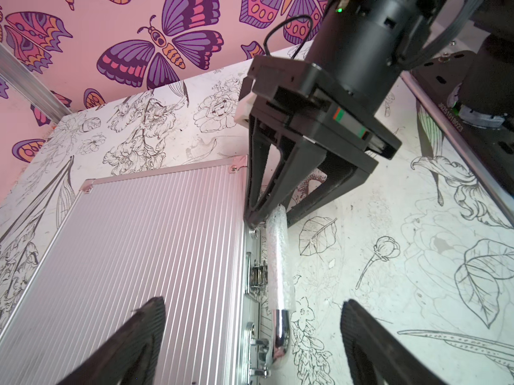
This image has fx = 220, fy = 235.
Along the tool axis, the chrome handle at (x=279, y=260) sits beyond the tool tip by 2.1 inches.
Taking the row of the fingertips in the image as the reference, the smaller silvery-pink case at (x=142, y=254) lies above it.
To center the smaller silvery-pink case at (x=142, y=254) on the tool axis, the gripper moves 3.7 inches left and 1.5 inches down.
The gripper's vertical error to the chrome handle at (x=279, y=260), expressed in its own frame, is 1.0 inches down.
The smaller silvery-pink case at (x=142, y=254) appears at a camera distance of 7.1 inches.
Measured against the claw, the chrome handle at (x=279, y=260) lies right.
